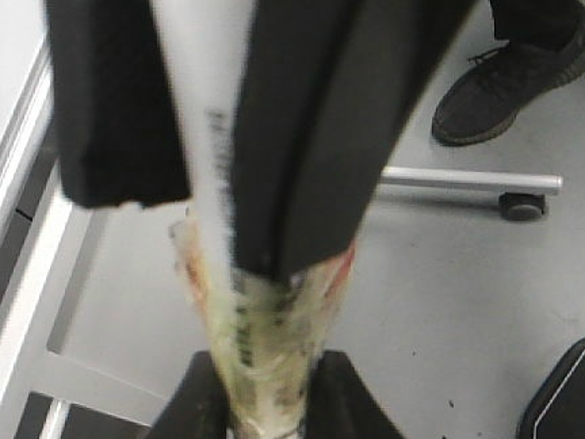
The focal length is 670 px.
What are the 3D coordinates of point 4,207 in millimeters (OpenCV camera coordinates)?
(-129, -5, 296)

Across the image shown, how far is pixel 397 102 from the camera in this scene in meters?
0.064

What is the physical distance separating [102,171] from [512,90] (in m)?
1.157

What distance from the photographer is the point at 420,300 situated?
106.4 centimetres

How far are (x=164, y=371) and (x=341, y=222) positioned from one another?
1.387ft

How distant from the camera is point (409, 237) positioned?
1.110m

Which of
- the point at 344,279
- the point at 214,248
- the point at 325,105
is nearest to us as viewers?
the point at 325,105

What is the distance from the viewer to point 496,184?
1.068m

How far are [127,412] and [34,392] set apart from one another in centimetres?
9.3

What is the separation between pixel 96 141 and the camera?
66 millimetres

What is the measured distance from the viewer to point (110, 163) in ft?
0.224

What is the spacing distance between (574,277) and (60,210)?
874 mm

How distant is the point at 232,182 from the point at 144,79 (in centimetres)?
1.3

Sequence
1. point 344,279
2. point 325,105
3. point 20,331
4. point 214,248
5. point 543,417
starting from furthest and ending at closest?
point 543,417 > point 20,331 > point 344,279 > point 214,248 > point 325,105

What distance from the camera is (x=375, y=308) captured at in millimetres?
1075

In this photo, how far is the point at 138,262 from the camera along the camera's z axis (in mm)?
423

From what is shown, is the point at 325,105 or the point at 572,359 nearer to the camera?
the point at 325,105

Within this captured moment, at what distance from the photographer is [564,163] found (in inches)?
43.39

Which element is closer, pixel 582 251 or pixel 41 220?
pixel 41 220

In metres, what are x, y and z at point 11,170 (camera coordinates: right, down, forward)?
(-0.127, -0.022, 0.299)

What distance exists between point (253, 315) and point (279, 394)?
0.022m

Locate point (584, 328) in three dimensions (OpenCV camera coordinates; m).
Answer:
(0.418, 0.156, 0.982)

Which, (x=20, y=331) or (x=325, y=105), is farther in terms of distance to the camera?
(x=20, y=331)
